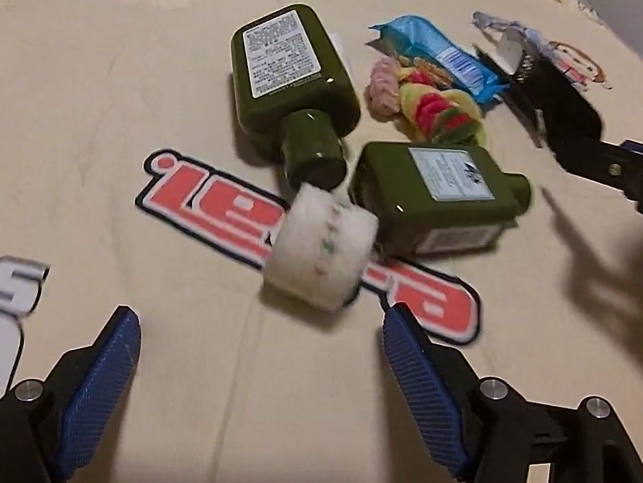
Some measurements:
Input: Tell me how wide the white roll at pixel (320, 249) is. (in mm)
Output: Approx. 29 mm.
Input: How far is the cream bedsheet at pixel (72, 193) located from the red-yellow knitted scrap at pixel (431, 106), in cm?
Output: Approx. 16.8 cm.
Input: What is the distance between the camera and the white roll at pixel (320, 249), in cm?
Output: Approx. 11.2 cm.
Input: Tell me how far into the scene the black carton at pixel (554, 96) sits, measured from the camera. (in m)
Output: Approx. 0.188 m.
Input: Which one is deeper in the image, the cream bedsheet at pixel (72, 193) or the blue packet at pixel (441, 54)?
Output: The blue packet.
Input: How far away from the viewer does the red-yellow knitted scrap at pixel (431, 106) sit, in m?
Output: Approx. 0.173 m.
